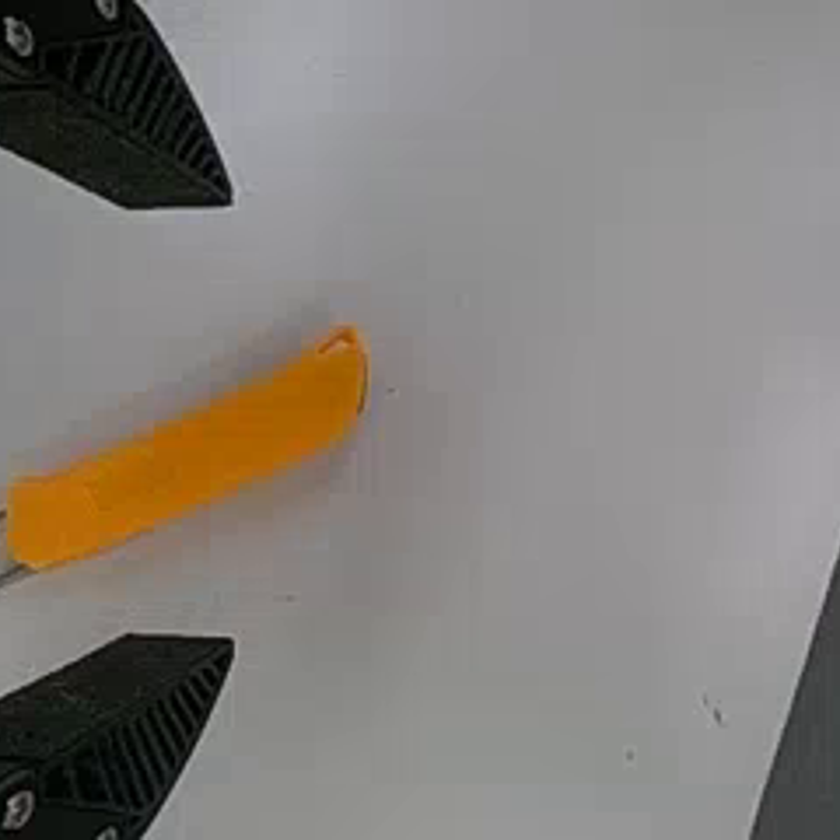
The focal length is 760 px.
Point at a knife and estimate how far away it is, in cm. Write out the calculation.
Position in the image: (190, 460)
Edge pixels: (124, 442), (163, 524)
Size in the image = √((163 - 124)² + (524 - 442)²) = 91 px
Physical size ≈ 2.9 cm
Distance from the camera = focal length · physical size / size in the image = 760 · 2.9 / 91 = 24.2 cm
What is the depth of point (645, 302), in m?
0.364
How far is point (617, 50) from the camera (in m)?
0.400
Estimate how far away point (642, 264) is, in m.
0.369
